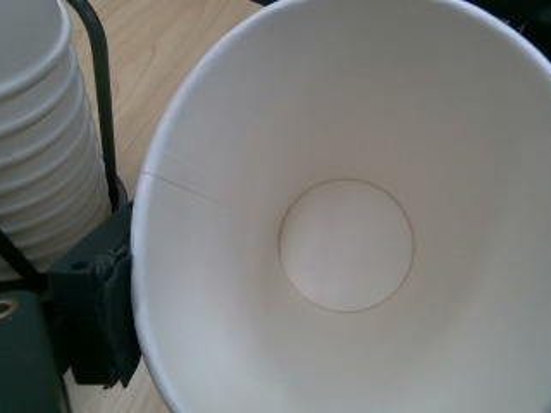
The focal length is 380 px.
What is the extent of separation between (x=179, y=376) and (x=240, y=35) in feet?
0.228

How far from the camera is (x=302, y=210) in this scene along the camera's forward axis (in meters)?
0.147

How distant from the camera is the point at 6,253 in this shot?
0.554ft

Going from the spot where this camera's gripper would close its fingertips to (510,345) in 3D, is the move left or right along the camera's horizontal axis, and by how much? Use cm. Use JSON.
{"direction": "right", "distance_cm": 3.2}

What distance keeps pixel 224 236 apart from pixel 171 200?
23mm

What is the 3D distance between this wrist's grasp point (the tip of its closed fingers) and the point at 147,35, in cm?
33.6

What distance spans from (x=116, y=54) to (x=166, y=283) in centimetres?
32.5

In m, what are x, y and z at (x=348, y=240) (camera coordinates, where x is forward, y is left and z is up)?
(0.145, -0.029, -0.013)

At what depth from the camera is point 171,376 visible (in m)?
0.070

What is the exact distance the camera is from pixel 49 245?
0.187 m

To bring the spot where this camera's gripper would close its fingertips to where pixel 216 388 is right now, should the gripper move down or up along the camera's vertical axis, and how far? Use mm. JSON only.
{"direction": "down", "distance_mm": 29}

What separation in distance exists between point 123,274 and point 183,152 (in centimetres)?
2.8

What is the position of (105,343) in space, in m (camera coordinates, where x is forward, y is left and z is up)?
(0.068, 0.030, -0.025)

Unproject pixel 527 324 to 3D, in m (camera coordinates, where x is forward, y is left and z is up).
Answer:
(0.071, -0.050, -0.023)

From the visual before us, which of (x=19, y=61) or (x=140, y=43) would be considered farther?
(x=140, y=43)

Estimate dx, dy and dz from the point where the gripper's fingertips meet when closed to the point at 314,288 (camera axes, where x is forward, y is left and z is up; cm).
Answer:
(3.0, 0.0, -2.4)

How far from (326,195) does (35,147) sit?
11.3cm

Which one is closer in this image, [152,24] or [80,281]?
[80,281]

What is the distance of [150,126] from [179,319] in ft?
0.805

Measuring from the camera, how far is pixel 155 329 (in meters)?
0.073

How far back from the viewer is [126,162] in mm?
271

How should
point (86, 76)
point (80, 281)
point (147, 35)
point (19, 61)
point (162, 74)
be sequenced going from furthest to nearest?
point (147, 35), point (162, 74), point (86, 76), point (19, 61), point (80, 281)

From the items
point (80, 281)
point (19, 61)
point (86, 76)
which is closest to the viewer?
point (80, 281)

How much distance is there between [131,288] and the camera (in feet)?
0.240

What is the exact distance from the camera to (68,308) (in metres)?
0.066

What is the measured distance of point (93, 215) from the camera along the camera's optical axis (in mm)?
206

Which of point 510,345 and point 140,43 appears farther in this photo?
point 140,43
